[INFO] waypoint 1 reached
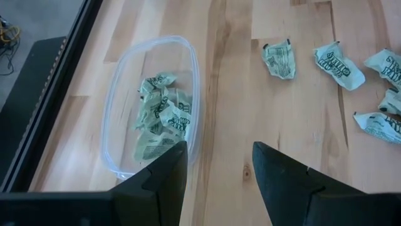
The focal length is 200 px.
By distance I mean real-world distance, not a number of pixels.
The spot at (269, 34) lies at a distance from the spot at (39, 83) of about 209.0 centimetres.
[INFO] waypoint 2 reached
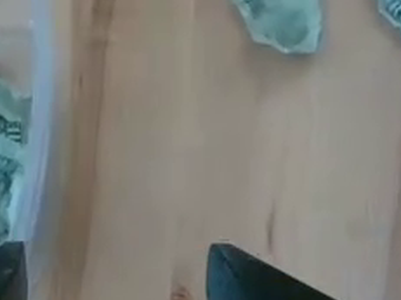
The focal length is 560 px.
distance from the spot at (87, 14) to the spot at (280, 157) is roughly 10.0 centimetres
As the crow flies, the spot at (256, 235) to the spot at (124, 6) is 11.0 centimetres.
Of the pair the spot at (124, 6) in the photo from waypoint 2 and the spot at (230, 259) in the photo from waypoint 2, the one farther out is the spot at (124, 6) in the photo from waypoint 2.
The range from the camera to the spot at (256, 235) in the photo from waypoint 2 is 19.7 centimetres.
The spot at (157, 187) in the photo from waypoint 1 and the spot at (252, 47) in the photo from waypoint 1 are 21.4 centimetres apart.
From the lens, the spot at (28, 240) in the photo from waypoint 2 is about 19.7 centimetres away.
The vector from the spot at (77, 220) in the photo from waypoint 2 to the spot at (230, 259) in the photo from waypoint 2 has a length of 11.5 centimetres.
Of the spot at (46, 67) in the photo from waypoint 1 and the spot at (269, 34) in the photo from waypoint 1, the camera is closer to the spot at (269, 34) in the photo from waypoint 1.
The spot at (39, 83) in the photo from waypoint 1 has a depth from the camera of 171.2 centimetres.
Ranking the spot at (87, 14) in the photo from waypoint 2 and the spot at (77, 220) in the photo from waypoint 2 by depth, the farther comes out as the spot at (87, 14) in the photo from waypoint 2.
